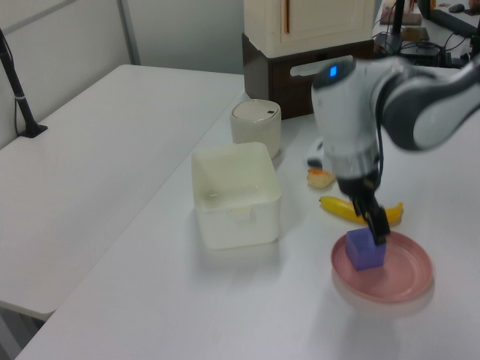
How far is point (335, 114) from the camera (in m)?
0.694
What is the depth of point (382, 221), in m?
0.794
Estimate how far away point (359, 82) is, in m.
0.681
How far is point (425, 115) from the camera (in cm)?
62.0
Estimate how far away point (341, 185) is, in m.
0.807
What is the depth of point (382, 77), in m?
0.699
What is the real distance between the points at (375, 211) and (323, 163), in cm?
12.0
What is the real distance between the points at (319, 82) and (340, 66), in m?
0.039
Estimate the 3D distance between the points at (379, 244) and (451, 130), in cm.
27.9
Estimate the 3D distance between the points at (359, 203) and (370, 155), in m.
0.118
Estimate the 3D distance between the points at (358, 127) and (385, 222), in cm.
19.1
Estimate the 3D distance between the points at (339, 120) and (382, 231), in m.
0.235
